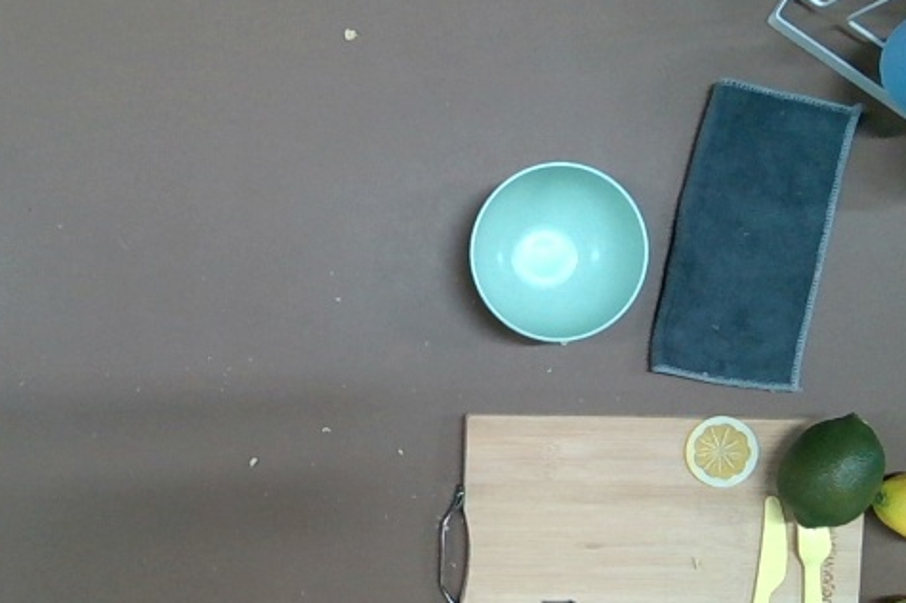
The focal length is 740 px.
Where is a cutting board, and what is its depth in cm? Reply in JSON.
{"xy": [588, 514], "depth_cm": 60.3}
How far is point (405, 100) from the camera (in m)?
0.59
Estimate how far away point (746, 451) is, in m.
0.60
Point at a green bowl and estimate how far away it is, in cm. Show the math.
Pixel: (557, 233)
Opposite edges: (559, 163), (559, 342)
Apparent size = 342 - 163 = 179 px
True size ≈ 13.6 cm
Depth = focal length × true size / apparent size = 740 × 13.6 / 179 = 56.2 cm
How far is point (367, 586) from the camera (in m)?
0.62
